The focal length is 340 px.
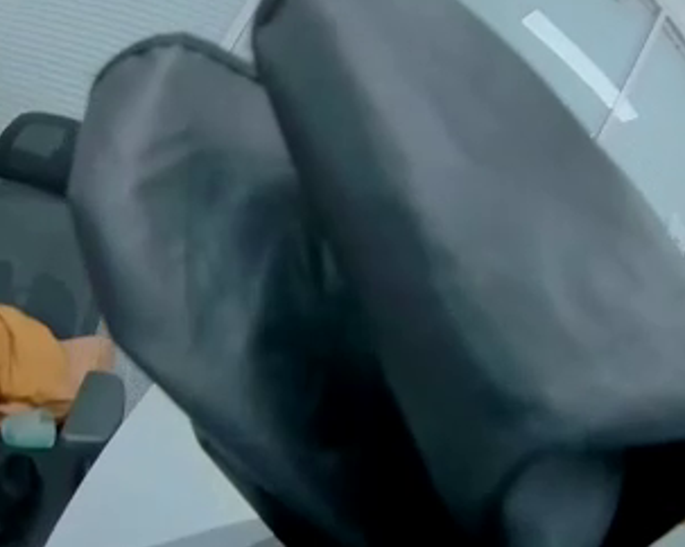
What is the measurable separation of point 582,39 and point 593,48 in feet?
0.180

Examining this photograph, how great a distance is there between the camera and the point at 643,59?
0.912 meters

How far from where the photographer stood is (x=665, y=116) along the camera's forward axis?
0.958 m

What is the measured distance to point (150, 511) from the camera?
28.0 centimetres

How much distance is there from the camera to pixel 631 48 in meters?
0.905

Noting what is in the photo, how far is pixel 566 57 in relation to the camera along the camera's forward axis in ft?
3.006

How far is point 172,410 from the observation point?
1.449 feet

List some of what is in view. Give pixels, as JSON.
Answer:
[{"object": "umbrella", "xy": [448, 335]}]

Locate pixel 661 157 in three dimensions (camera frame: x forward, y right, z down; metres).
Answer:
(0.993, 1.221, -0.553)

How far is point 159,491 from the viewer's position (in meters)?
0.308

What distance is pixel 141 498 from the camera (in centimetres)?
29.2

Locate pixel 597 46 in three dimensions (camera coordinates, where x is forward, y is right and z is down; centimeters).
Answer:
(90.5, 80.7, -85.8)
